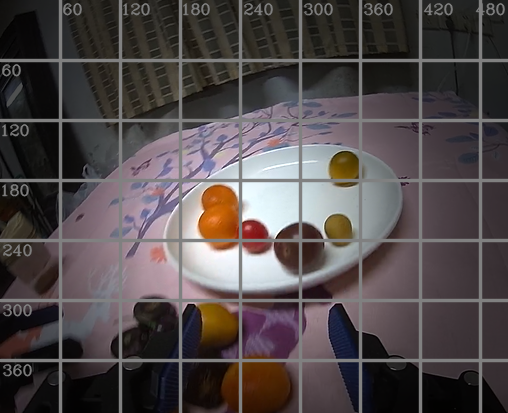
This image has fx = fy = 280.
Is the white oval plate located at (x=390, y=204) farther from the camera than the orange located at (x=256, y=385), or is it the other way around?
The white oval plate.
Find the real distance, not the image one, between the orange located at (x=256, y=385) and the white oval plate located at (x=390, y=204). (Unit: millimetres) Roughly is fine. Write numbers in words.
One hundred ninety-four millimetres.
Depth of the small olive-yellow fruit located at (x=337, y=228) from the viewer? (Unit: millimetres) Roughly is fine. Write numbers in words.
Two hundred twenty-eight millimetres.
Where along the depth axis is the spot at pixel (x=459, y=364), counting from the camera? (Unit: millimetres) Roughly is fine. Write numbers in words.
One hundred fourteen millimetres.
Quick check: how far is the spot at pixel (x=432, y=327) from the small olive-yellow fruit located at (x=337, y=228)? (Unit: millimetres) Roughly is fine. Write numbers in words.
One hundred fifteen millimetres.
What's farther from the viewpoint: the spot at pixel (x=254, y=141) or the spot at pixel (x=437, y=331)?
The spot at pixel (x=254, y=141).
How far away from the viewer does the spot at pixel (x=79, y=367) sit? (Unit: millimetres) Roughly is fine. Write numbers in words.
Two hundred two millimetres.
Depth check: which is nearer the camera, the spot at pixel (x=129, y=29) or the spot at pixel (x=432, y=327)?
The spot at pixel (x=432, y=327).
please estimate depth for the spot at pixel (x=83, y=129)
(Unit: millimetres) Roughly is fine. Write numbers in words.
One thousand four hundred twenty-four millimetres.
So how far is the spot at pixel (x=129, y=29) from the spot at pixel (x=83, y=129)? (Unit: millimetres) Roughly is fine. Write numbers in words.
Seven hundred sixteen millimetres.
